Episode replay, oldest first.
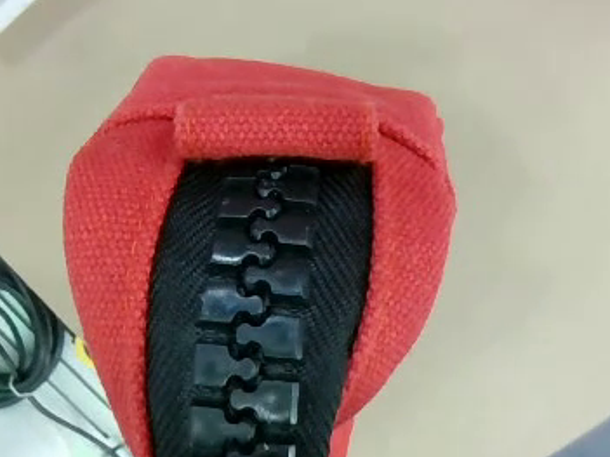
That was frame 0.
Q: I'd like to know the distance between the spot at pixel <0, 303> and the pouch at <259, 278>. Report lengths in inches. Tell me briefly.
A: My estimate is 21.2 inches.
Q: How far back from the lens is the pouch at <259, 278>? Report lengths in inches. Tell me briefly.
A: It's about 2.9 inches away.
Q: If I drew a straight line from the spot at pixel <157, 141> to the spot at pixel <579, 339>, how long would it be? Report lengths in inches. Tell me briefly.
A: Roughly 17.0 inches in a straight line.
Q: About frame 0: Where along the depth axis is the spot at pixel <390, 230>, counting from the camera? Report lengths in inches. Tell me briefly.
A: 3.3 inches.
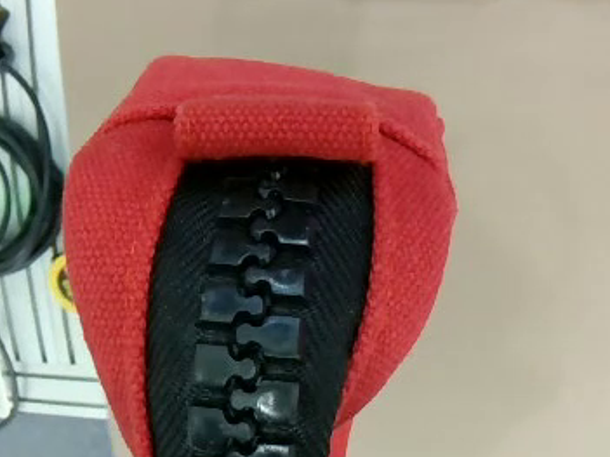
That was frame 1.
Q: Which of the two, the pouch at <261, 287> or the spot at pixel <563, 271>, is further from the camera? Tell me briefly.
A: The spot at pixel <563, 271> is further.
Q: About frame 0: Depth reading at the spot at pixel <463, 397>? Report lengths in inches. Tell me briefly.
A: 17.9 inches, roughly.
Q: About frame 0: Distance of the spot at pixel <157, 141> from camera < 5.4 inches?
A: Yes
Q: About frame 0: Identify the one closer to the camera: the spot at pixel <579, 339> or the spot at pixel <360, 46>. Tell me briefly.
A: The spot at pixel <360, 46> sits closer.
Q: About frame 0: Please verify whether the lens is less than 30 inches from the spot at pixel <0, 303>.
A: Yes
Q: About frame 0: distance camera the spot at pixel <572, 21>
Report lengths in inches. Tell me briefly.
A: Looks like 14.0 inches.
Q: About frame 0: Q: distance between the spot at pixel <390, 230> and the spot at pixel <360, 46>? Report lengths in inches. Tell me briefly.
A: About 11.5 inches.
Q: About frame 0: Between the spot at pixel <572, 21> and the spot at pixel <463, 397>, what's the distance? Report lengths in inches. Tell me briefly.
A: My estimate is 10.9 inches.
